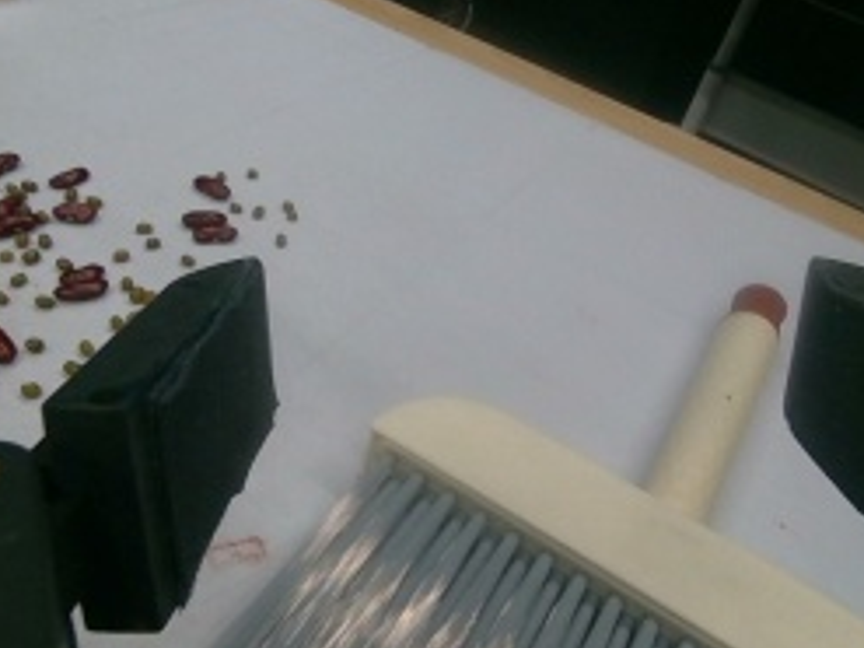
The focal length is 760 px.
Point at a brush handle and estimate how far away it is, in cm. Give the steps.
Location: (687, 474)
Edge pixels: (692, 385), (749, 411)
Apparent size = √((749 - 692)² + (411 - 385)²) = 63 px
Physical size ≈ 2.1 cm
Distance = focal length × physical size / apparent size = 760 × 2.1 / 63 = 25.3 cm
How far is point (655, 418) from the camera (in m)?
0.268
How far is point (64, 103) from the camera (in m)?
0.331
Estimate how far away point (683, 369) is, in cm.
29.3
